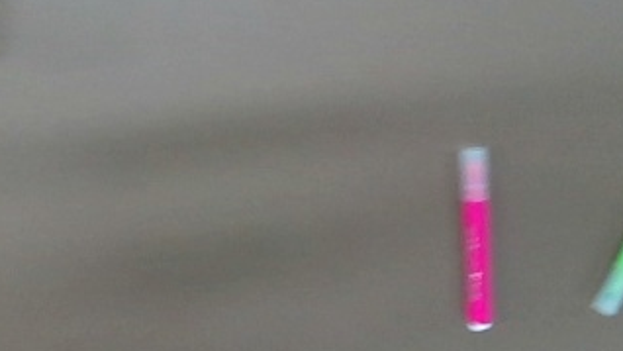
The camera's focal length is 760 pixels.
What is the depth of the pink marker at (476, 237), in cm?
55.2
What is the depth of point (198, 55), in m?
0.484
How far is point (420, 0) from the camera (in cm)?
47.9
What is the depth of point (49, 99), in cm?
48.9
